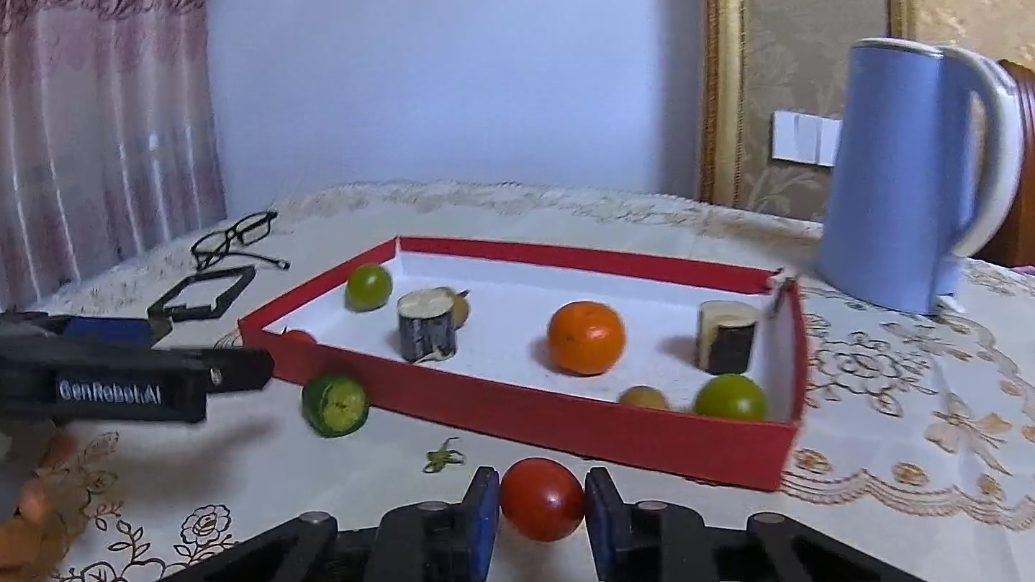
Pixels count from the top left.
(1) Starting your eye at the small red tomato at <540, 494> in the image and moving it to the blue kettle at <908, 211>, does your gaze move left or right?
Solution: right
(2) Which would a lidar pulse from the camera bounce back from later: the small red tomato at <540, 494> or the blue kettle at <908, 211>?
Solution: the blue kettle
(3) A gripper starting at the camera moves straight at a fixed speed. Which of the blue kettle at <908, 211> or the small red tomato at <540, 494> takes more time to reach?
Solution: the blue kettle
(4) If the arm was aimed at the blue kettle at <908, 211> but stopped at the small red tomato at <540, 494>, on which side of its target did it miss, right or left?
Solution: left
